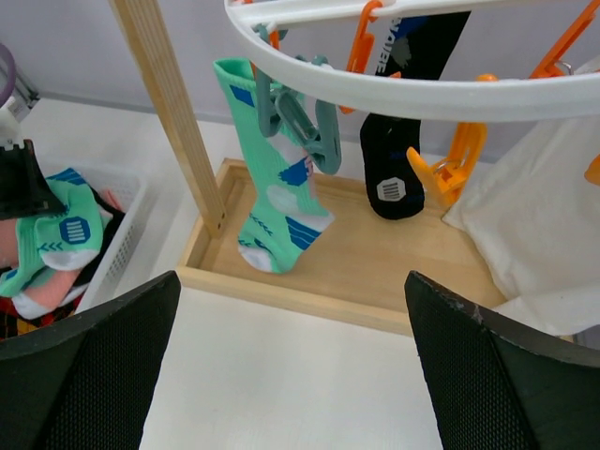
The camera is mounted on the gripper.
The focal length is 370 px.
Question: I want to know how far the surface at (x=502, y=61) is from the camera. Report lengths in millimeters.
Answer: about 583 mm

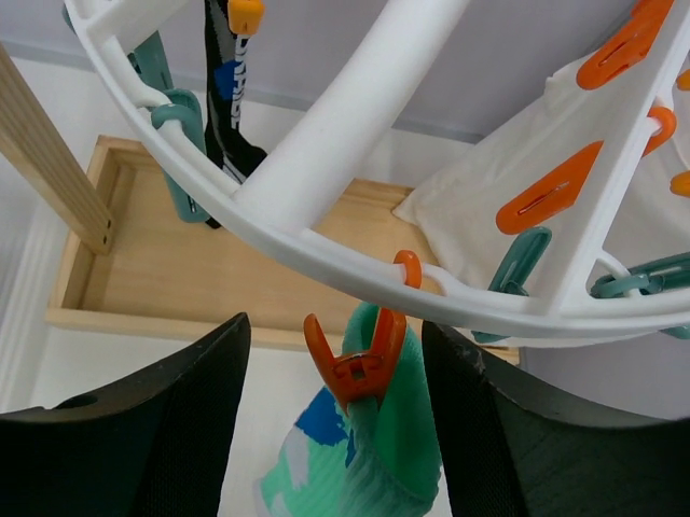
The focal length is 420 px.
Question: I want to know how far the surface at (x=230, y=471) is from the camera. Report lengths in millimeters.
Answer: about 481 mm

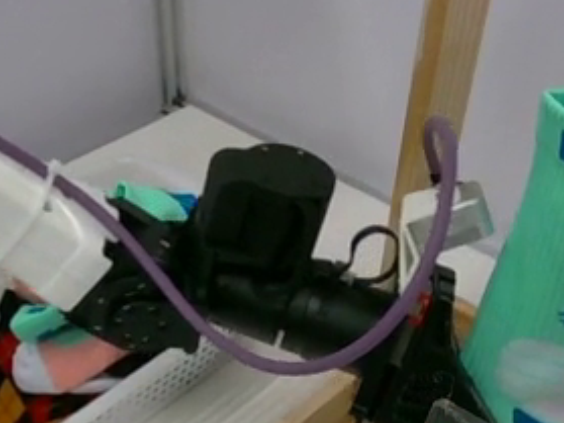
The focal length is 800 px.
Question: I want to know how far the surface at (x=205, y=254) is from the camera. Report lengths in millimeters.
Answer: about 459 mm

